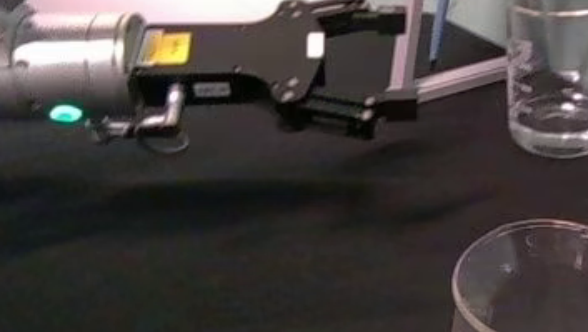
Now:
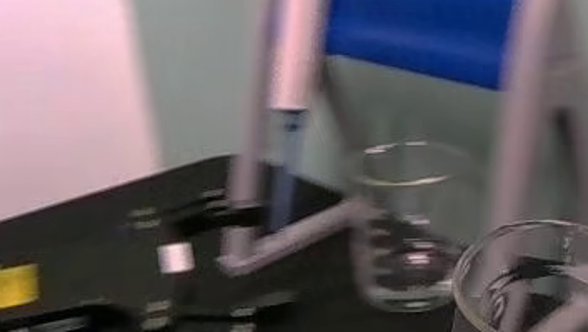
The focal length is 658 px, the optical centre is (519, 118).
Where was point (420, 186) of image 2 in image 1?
[571, 21]
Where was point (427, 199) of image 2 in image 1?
[579, 35]
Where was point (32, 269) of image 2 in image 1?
[190, 36]
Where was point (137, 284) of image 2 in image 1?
[277, 63]
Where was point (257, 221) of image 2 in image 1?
[397, 28]
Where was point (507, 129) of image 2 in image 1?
out of view
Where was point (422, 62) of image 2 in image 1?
out of view
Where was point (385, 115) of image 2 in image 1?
out of view
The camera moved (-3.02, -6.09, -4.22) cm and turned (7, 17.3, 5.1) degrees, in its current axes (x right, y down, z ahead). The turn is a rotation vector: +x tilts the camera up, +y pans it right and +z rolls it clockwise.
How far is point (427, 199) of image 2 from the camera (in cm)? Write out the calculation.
Same point in image 1: (579, 35)
Lens distortion: small
With the camera's turn undone = (579, 35) rotated by (-7, -17.3, -5.1) degrees = (374, 119)
Disparity in y = 119 - 199 = -80 px
Pixels from centre = 119 - 118 = 1 px
Depth = (focal length · move down - pixels from centre · move ahead) / disparity = (658 · (-6.09) - 1 · (-4.22)) / (-80) = (-4007.22 - (-4.22)) / (-80) = -4003 / (-80) = 50.0 cm
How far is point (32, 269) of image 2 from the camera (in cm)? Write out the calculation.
Same point in image 1: (190, 36)
Lens distortion: too large to triangulate
Depth by eye ≈ 33.2 cm
